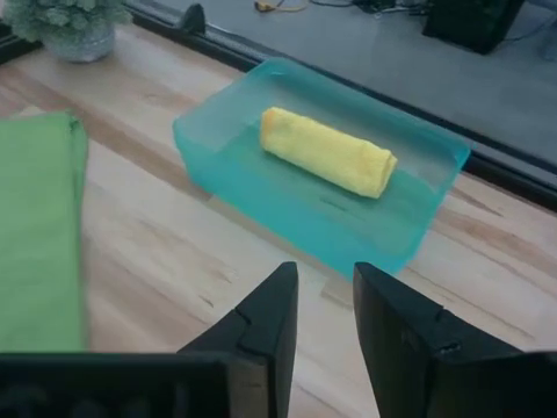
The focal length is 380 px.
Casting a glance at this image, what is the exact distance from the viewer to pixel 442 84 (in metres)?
2.320

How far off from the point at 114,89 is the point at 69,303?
30.6 centimetres

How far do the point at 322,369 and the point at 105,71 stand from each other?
48.2cm

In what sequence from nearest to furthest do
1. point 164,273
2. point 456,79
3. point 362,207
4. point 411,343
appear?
1. point 411,343
2. point 164,273
3. point 362,207
4. point 456,79

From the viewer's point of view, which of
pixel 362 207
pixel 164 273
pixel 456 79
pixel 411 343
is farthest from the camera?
pixel 456 79

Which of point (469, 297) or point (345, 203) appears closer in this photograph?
point (469, 297)

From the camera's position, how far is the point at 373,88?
2228 millimetres

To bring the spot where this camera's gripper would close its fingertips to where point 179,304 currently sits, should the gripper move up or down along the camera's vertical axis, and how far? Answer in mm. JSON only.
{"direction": "down", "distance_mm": 63}

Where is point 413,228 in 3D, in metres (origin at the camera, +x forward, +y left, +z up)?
(0.394, -0.144, -0.020)

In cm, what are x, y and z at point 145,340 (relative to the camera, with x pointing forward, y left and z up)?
(30.1, 10.6, -10.5)

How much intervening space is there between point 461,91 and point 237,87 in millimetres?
2267

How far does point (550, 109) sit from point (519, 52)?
68.6 centimetres

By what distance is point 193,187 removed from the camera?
0.407m

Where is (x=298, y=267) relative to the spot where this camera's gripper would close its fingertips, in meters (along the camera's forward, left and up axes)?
(0.245, -0.006, -0.036)

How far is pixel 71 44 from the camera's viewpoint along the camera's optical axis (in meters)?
0.494

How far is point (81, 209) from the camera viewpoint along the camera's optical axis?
37.7 cm

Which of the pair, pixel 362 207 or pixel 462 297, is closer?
pixel 462 297

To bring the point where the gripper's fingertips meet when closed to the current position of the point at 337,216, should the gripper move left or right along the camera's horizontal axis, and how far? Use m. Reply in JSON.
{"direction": "right", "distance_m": 0.048}

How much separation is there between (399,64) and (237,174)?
95.17 inches

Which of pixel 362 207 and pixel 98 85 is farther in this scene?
pixel 98 85

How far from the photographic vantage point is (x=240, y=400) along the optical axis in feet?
0.118

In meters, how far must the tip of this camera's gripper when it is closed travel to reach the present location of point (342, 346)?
0.225

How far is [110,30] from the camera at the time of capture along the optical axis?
524 mm

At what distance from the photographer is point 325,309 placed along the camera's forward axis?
0.329 metres

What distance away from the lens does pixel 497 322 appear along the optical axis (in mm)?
333

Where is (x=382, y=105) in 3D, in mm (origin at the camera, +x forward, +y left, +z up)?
(431, -120, 120)

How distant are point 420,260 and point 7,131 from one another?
0.479 m
